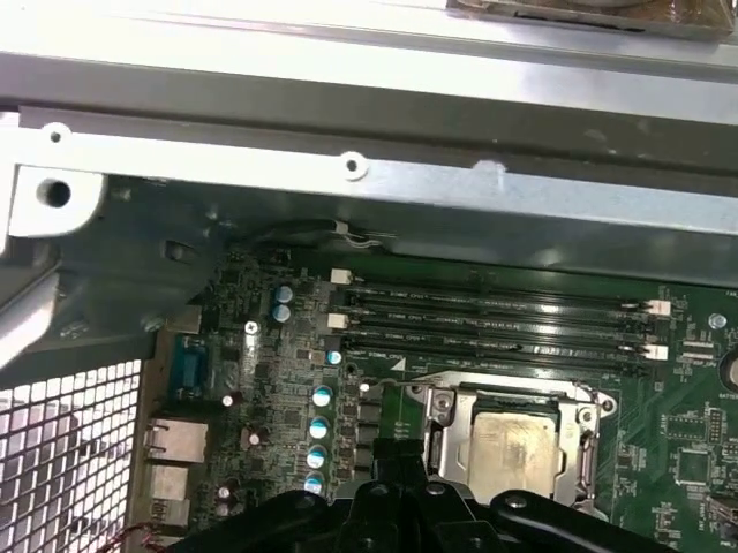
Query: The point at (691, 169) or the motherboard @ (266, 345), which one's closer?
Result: point at (691, 169)
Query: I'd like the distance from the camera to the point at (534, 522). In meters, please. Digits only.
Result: 0.101
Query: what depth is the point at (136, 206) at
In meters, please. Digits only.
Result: 0.113
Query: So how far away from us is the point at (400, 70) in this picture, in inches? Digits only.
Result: 10.1
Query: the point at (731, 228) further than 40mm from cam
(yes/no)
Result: yes
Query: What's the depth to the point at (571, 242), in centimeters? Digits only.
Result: 15.8
